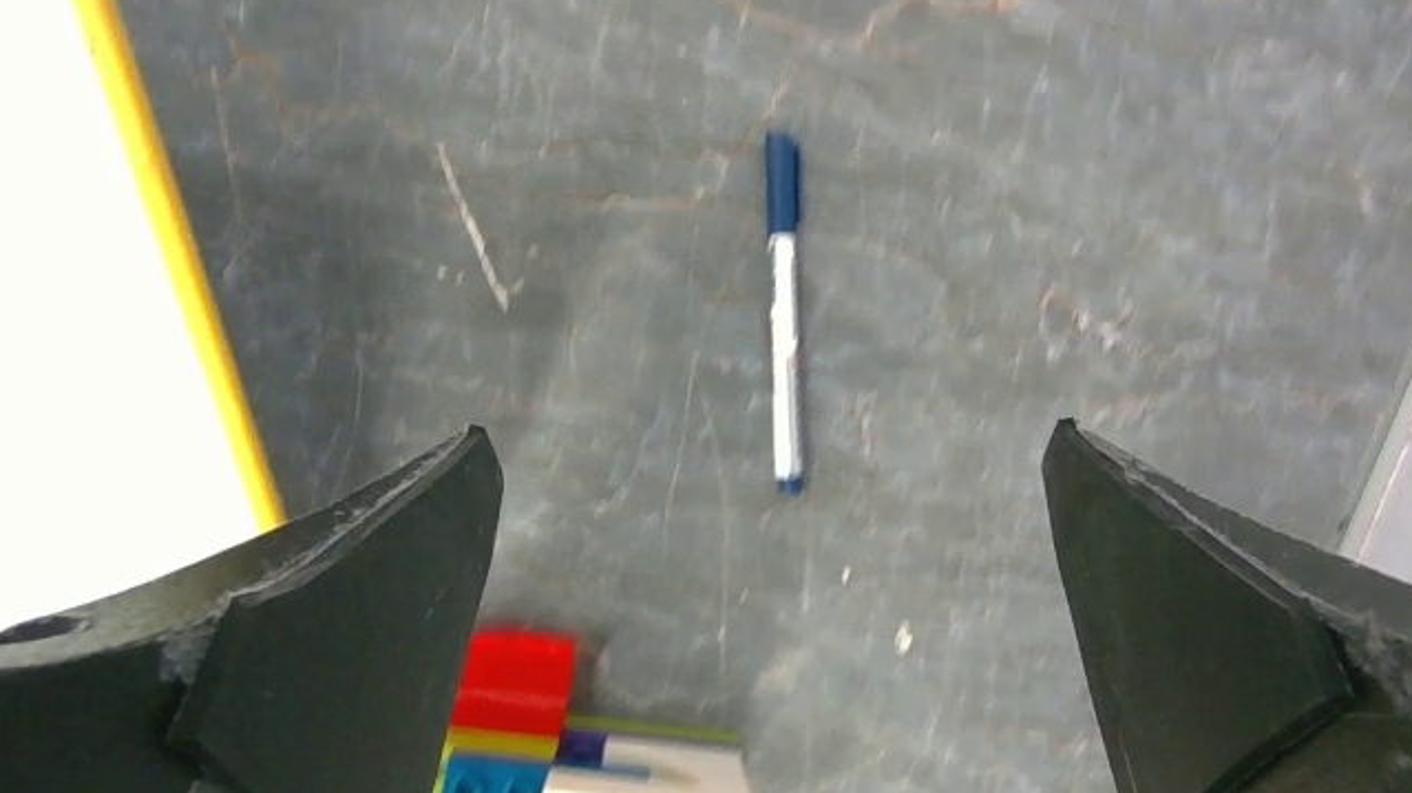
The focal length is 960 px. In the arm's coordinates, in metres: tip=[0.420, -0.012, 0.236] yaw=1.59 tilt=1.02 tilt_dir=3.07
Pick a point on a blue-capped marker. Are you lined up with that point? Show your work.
Blue-capped marker: at (785, 308)
Going straight down, the gripper lands at: (695, 459)
Gap right in the picture ≈ 0.035 m
Gap up in the picture ≈ 0.058 m
Picture right, in the arm's axes = (cos(yaw), sin(yaw)) = (cos(1.59), sin(1.59)) = (-0.019, 1.000)
Picture up, in the arm's axes = (-sin(yaw), cos(yaw)) = (-1.000, -0.019)
Move = gap right × picture right + gap up × picture up = 0.035 × (-0.019, 1.000) + 0.058 × (-1.000, -0.019) = (-0.059, 0.034) m
Target = tip + move = (0.420, -0.012) + (-0.059, 0.034) = (0.361, 0.022) m
Distance to move = √((-0.059)² + 0.034²) = 0.068 m
Lined up (within 0.02 m)? 0.068 ≥ 0.02, so no
